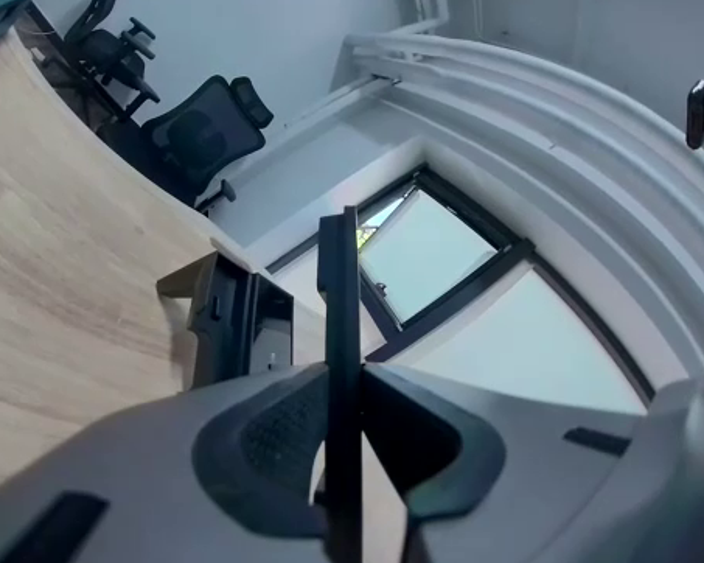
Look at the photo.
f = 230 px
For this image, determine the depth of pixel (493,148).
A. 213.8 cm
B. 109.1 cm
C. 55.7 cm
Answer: B
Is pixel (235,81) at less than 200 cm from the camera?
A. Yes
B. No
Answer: A
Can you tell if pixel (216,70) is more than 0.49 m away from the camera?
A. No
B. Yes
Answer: B
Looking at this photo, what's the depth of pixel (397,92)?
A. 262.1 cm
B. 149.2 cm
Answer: B
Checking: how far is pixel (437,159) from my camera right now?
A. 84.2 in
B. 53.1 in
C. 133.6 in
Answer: B
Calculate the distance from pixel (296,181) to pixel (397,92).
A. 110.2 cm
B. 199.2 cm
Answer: A
